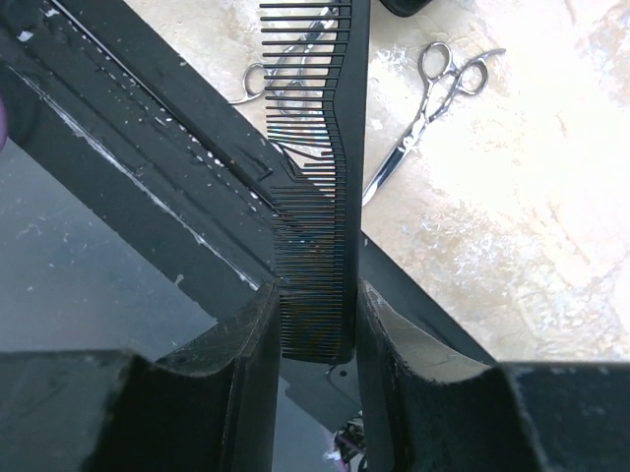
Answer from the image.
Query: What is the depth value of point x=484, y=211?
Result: 32.9 cm.
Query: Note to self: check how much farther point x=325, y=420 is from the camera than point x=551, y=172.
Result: 5.6 cm.
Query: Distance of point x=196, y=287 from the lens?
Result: 34.8 cm.
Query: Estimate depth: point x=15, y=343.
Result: 36.7 cm.
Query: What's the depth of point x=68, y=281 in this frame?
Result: 35.1 cm.
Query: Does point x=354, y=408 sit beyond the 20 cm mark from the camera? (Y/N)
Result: Y.
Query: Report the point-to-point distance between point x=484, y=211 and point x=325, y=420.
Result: 24.5 cm.
